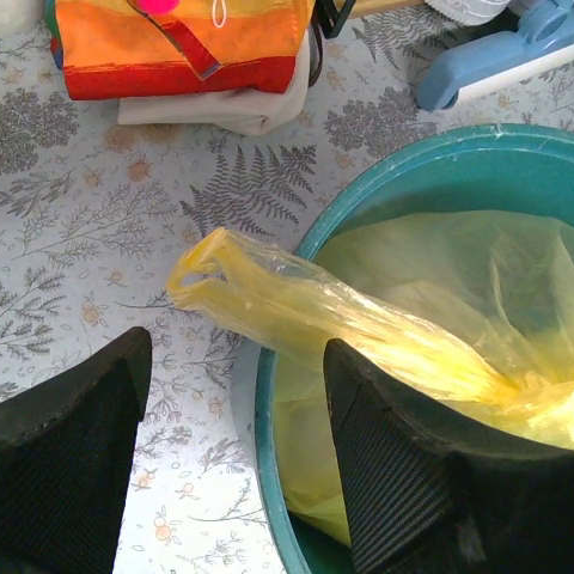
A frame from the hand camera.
To push the bag located at (115, 50) off the farther of the photo's left and right edges, which side of it do I poke, left or right?
Options: left | right
left
For someone looking through this camera's viewfinder, is the bag located at (115, 50) on their right or left?
Options: right | left
left
